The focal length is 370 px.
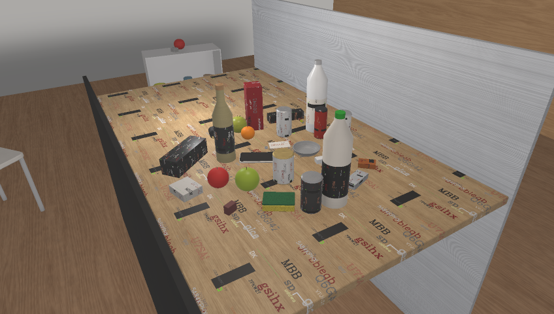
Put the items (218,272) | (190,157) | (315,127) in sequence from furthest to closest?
(315,127), (190,157), (218,272)

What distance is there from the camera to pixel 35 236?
2372 mm

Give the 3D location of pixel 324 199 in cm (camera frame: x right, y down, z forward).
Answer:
(15.0, 13.6, 116.5)

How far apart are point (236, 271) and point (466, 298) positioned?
1.045m

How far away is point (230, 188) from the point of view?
1270 millimetres

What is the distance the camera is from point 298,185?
127.8cm

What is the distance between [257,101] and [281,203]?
1.975 ft

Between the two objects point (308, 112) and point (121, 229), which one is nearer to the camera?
point (308, 112)

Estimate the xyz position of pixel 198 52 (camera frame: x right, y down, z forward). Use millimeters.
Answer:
(-577, -776, 2716)

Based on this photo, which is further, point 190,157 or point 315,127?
point 315,127

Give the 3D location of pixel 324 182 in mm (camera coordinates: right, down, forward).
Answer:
(147, 80, 1137)

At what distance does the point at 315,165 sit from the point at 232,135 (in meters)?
0.333

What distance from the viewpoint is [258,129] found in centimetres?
166.1

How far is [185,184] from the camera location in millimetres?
1239

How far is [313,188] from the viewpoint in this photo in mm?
1087

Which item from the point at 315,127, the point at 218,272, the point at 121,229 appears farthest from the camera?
the point at 121,229

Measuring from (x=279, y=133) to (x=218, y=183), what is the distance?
455 mm

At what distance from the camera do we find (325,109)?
4.978ft

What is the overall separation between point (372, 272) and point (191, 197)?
61.6 cm

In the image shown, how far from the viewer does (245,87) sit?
1.575 metres

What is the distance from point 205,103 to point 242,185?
0.882 m

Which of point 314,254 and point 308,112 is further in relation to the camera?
point 308,112

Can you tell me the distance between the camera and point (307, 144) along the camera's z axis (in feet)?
4.938
